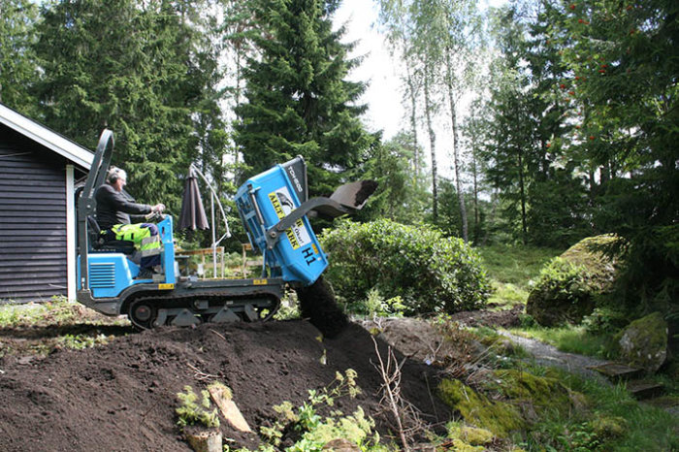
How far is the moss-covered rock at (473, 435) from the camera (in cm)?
337.3
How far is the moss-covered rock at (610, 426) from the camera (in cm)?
363.1
